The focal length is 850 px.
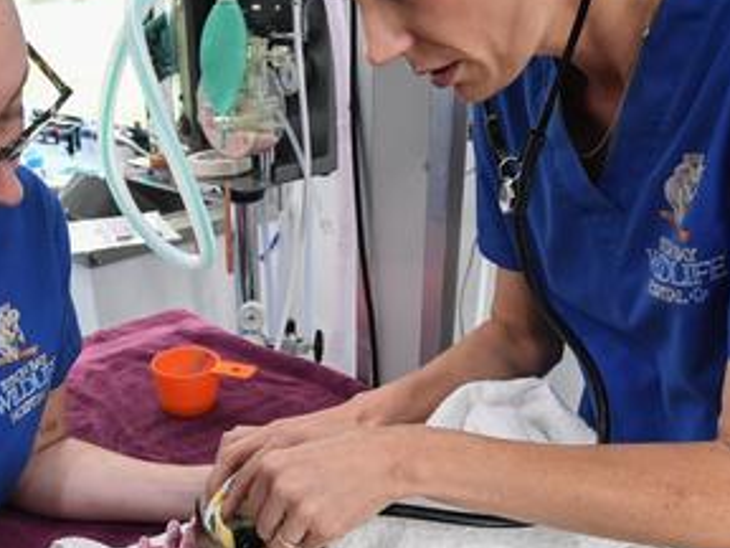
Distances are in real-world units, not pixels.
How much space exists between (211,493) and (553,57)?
1.79 ft

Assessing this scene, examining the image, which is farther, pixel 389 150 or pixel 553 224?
pixel 389 150

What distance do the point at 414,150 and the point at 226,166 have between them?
1.05ft

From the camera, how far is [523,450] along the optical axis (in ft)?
2.46

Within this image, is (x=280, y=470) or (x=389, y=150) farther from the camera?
(x=389, y=150)

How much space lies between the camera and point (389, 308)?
159 centimetres

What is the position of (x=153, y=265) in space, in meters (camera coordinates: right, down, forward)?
(-0.55, -0.02, 2.14)

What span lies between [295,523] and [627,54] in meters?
0.53

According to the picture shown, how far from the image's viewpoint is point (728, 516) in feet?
2.27

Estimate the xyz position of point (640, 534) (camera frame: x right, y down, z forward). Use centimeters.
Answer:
(21, 21, 71)

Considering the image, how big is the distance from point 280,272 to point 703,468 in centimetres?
121

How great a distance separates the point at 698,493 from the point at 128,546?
614mm

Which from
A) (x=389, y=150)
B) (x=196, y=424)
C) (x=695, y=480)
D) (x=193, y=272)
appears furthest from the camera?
(x=193, y=272)

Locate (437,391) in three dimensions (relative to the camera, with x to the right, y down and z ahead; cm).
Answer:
(9, 16, 112)

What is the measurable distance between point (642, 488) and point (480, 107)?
0.50 m

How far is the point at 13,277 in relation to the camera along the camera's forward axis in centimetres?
93

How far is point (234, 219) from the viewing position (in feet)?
5.34

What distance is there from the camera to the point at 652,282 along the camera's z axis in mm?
850

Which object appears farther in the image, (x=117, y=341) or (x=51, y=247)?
(x=117, y=341)

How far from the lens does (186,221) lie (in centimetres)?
210

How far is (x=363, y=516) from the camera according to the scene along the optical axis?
2.39 feet

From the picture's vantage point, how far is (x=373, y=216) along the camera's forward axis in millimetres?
1554

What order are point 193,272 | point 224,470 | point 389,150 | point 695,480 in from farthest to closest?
point 193,272 > point 389,150 > point 224,470 > point 695,480
